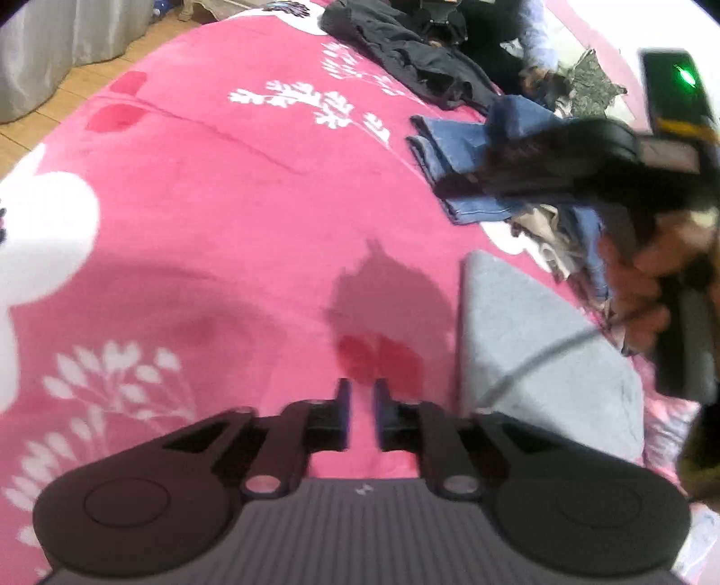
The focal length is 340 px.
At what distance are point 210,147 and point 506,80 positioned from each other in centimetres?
103.2

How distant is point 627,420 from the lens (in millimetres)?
382

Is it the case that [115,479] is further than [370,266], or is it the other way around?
[370,266]

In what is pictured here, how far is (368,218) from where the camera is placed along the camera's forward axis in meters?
0.284

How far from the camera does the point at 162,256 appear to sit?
178mm

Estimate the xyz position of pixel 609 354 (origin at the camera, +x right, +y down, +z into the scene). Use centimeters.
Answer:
(39.2, 7.5, 41.8)

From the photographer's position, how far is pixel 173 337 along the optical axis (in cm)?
16.7

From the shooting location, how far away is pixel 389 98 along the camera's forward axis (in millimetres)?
399

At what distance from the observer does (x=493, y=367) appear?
27.3 centimetres

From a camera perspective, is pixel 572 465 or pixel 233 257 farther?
pixel 233 257

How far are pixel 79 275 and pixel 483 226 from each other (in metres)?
0.412

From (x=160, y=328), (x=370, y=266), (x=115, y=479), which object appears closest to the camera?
(x=115, y=479)

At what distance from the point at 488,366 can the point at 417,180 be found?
212 mm

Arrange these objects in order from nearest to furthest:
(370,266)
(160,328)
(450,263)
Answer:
(160,328) → (370,266) → (450,263)

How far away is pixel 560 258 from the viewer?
0.464 meters

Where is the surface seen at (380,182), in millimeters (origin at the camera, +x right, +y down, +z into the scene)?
(20, -122, 313)

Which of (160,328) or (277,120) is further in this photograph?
(277,120)

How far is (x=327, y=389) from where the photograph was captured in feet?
0.680

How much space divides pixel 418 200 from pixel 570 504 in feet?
1.070

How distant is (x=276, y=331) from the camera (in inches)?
8.00

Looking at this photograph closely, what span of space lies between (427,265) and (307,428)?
0.238 meters

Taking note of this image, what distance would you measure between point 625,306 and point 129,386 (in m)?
0.288

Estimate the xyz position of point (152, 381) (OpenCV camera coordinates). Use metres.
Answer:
(-0.111, 0.040, 0.152)
